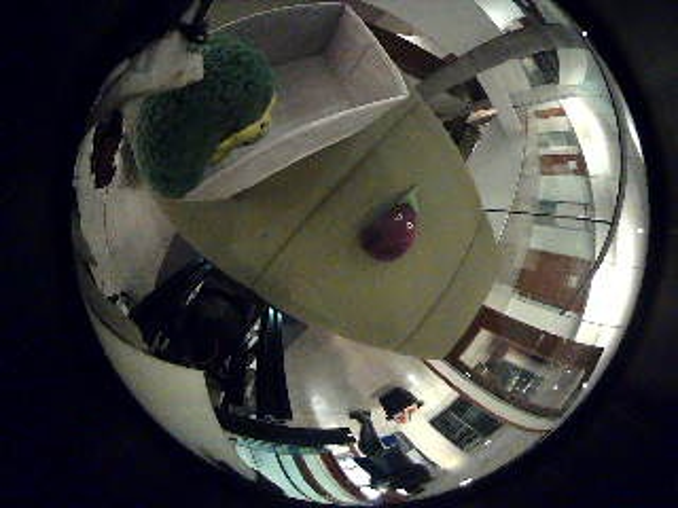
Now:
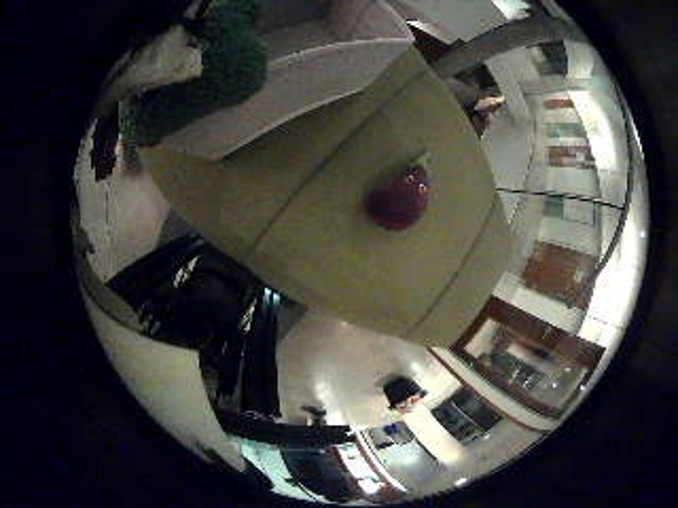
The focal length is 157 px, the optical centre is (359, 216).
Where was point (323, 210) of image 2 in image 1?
[322, 243]
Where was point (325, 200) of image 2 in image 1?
[324, 234]
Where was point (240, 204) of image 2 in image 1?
[248, 237]
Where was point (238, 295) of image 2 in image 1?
[242, 313]
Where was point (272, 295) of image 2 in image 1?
[276, 314]
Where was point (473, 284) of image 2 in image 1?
[460, 301]
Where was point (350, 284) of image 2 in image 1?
[346, 306]
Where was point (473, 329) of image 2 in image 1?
[466, 340]
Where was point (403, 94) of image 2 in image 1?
[396, 131]
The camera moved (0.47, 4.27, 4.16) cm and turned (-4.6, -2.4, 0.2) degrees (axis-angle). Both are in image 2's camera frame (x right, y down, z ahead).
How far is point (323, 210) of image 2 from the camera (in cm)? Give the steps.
Same point in image 1: (322, 243)
Lens distortion: small
Without the rotation = (322, 243) rotated by (4.6, 2.4, -0.2) degrees = (329, 230)
Parallax in y = 230 - 210 = 20 px
Pixels from centre = 230 - 216 = 14 px
Depth = (focal length * move down - pixels from centre * move ahead) / parallax = (157 * 4.27 - 14 * 4.16) / 20 = (670.39 - 58.24) / 20 = 612.15 / 20 = 30.6 cm
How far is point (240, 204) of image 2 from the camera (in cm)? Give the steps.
Same point in image 1: (248, 237)
Lens distortion: too large to triangulate
Estimated depth ~ 24.2 cm
